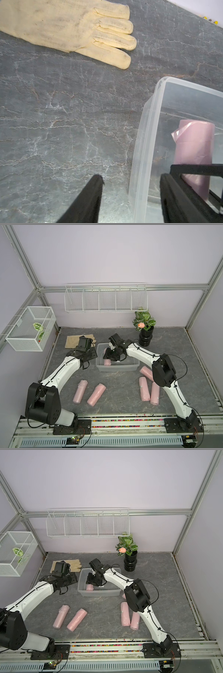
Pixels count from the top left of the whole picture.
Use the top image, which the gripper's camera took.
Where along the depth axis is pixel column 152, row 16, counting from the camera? 0.284 m
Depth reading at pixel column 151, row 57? 0.265 m
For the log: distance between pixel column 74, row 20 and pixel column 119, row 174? 0.281 m
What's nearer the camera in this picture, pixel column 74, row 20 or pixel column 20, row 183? pixel column 20, row 183
